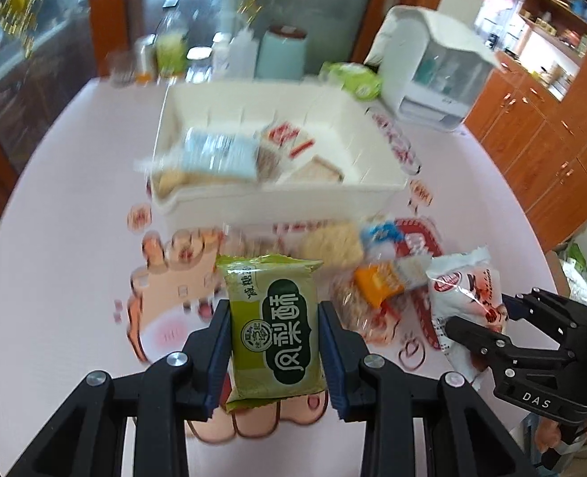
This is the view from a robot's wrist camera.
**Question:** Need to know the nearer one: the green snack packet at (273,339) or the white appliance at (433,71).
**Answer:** The green snack packet.

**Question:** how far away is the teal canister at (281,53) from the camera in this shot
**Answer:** Approx. 50.1 cm.

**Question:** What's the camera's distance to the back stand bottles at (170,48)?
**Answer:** Approx. 43.9 cm.

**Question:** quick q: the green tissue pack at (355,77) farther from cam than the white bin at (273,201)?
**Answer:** Yep.

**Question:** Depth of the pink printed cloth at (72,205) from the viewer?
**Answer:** Approx. 30.5 cm.

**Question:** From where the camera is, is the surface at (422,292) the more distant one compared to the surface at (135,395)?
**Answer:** Yep.

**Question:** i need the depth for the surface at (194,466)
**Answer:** Approx. 18.9 cm.

